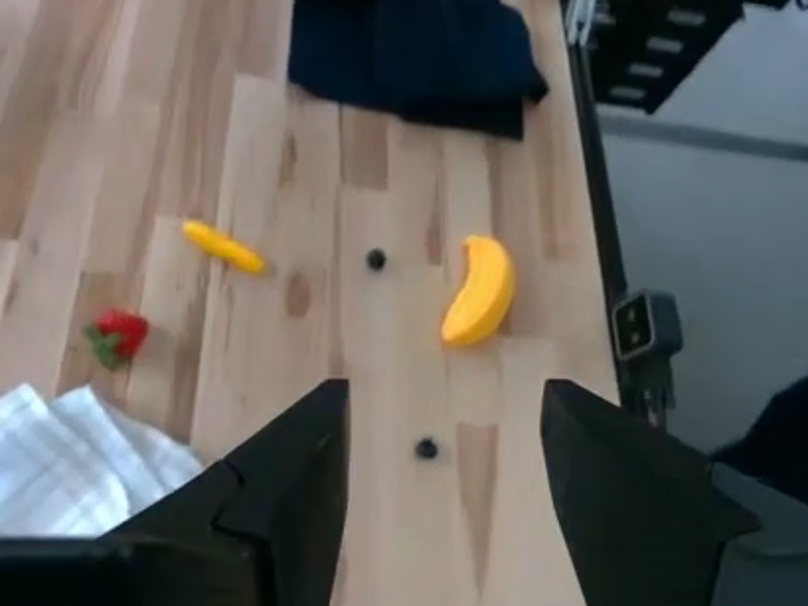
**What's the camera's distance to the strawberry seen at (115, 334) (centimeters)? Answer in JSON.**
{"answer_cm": 40.5}

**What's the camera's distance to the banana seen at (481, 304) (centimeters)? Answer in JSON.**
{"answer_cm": 47.1}

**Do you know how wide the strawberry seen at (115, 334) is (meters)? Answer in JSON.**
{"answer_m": 0.037}

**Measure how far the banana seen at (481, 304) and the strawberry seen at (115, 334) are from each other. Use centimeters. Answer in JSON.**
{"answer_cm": 25.0}

